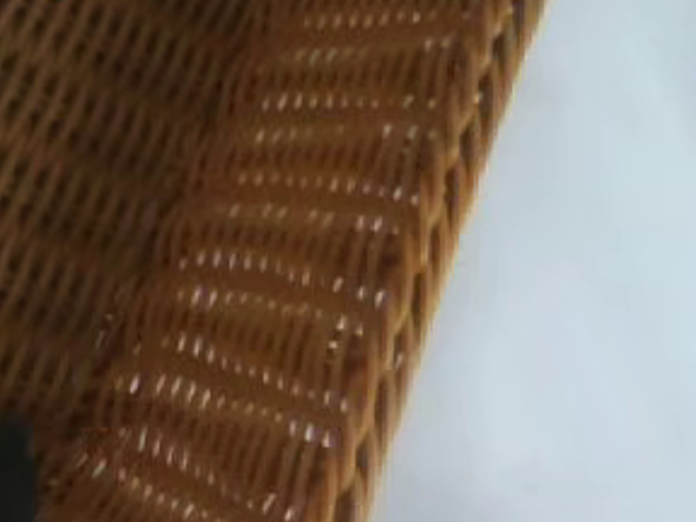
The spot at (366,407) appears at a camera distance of 259 millimetres.
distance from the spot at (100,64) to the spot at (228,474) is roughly 106 millimetres
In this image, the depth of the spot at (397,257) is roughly 264 millimetres.
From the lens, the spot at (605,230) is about 423 millimetres away.
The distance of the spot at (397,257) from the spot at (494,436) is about 150 millimetres.
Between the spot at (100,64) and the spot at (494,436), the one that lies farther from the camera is the spot at (494,436).
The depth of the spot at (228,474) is 278 millimetres.
